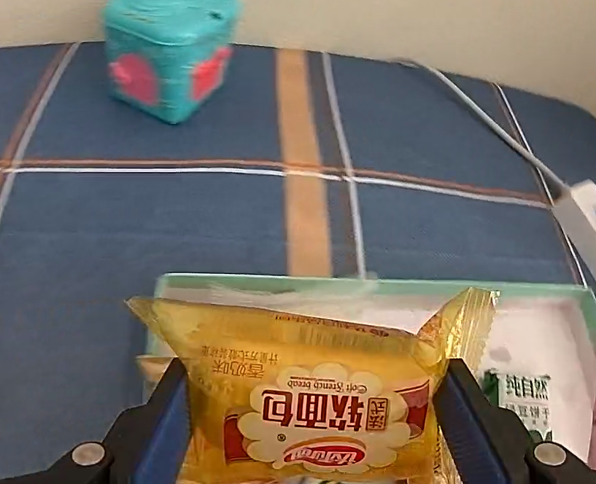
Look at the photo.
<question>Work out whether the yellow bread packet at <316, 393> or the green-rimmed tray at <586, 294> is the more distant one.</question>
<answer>It would be the green-rimmed tray.</answer>
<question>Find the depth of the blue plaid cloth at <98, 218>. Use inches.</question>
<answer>I'd say 10.1 inches.</answer>
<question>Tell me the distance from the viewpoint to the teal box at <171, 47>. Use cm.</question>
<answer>Roughly 25.3 centimetres from the viewpoint.</answer>
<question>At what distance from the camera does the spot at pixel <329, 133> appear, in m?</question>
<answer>Looks like 0.332 metres.</answer>
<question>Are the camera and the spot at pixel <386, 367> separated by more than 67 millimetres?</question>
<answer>Yes</answer>
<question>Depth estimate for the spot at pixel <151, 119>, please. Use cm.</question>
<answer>Roughly 31.0 centimetres.</answer>
